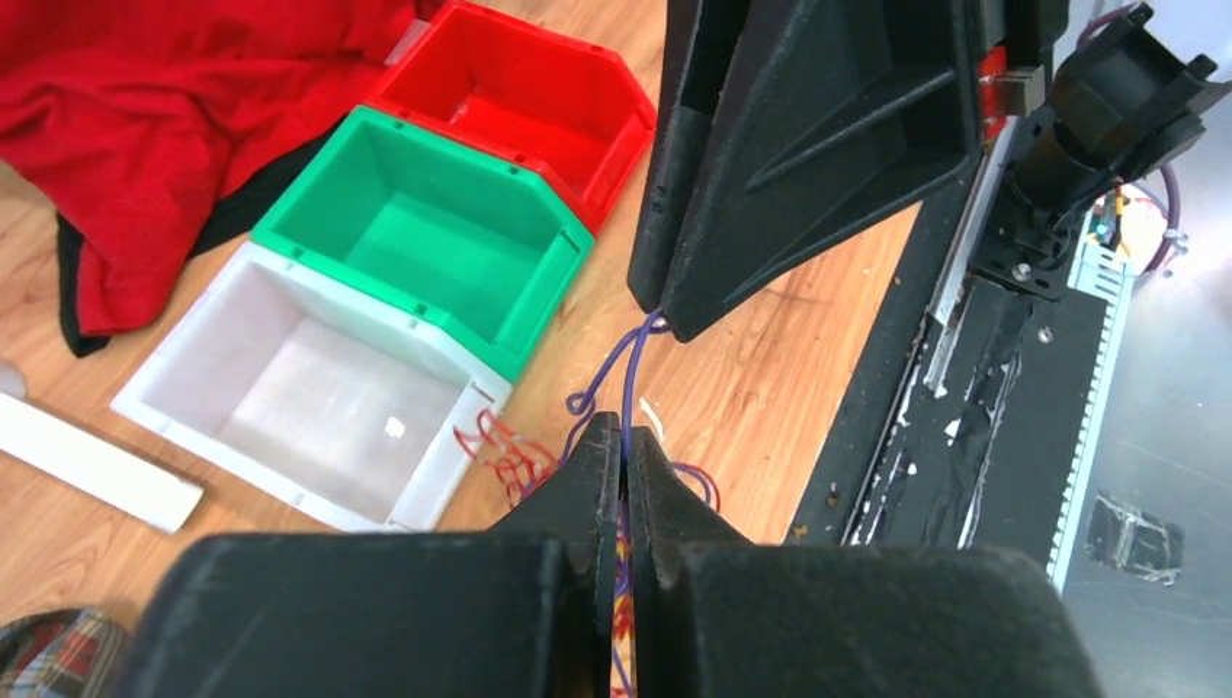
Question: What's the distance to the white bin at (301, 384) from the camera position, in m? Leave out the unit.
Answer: 0.43

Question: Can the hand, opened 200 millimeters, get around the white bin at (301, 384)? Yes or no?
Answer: Yes.

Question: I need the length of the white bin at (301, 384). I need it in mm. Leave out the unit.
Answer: 185

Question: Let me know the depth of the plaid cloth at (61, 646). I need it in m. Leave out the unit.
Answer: 0.34

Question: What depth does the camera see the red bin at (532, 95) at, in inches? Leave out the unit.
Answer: 20

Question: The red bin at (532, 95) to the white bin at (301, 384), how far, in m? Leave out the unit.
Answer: 0.28

